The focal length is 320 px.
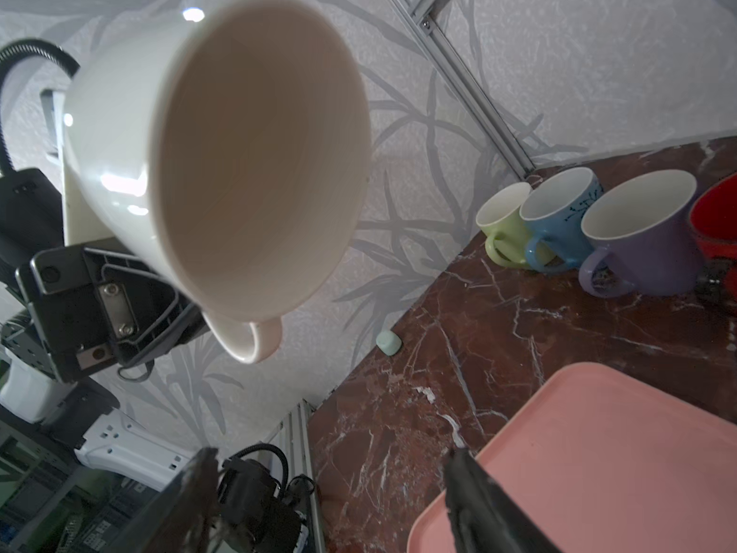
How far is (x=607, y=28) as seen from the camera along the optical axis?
1.599 ft

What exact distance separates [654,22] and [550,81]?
0.159 meters

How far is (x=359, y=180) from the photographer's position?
0.380 ft

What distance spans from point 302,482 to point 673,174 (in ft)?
1.976

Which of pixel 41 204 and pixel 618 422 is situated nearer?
pixel 41 204

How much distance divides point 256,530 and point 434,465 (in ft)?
0.810

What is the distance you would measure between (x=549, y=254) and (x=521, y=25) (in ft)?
1.182

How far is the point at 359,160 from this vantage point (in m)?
0.114

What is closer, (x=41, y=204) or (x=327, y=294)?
(x=41, y=204)

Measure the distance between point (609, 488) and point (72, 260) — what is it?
0.403m

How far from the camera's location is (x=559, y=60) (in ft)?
1.848

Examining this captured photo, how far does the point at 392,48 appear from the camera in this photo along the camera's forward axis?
2.242 ft

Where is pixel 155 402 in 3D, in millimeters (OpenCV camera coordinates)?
(-489, 270, 675)

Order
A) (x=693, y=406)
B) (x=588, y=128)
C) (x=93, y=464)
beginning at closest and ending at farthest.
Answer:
(x=693, y=406)
(x=93, y=464)
(x=588, y=128)

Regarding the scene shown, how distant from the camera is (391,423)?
50.1 cm

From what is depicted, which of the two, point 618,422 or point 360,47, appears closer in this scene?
point 618,422

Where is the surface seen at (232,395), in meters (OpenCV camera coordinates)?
(-0.325, 0.262, 0.720)

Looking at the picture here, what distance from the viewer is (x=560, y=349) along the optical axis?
0.401 metres

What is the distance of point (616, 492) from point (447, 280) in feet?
1.399

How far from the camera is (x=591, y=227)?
377mm

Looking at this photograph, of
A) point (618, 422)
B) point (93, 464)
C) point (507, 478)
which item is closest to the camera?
point (618, 422)

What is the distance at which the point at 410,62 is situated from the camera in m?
0.698

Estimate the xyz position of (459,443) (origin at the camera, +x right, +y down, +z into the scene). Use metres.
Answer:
(0.105, 0.187, 0.402)
